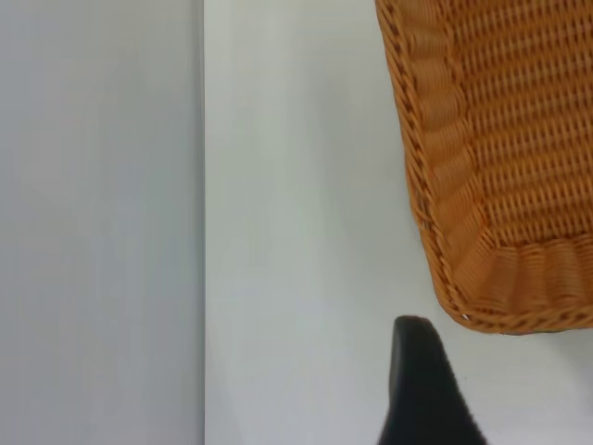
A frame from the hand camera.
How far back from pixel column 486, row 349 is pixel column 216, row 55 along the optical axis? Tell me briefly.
Looks like 0.096 m.
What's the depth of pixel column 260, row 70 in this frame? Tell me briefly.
Roughly 0.583 m from the viewpoint.
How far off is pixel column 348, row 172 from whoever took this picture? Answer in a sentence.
I'd estimate 0.555 m.
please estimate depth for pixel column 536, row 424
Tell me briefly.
0.494 m from the camera.
